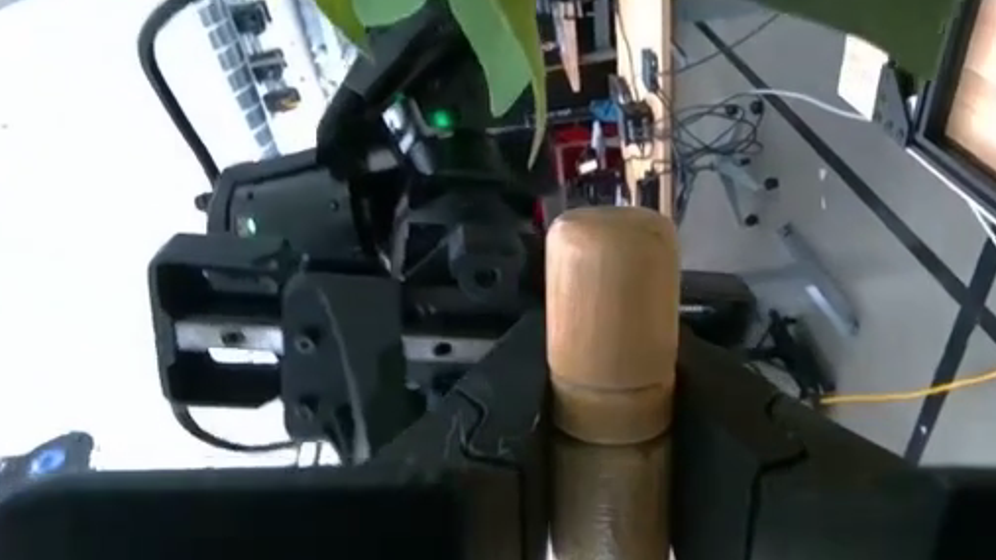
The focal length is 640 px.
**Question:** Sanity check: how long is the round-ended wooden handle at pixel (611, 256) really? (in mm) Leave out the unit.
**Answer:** 29

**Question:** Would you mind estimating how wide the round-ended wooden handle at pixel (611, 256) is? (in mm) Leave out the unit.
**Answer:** 16

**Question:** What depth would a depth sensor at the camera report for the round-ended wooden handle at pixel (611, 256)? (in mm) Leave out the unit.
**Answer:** 73

